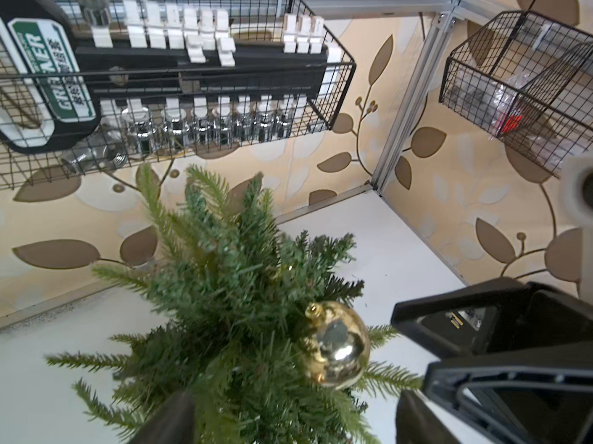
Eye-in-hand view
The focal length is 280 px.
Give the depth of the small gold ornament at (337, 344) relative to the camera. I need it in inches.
7.5 in or so.
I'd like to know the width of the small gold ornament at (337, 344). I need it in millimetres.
Approximately 45 mm.
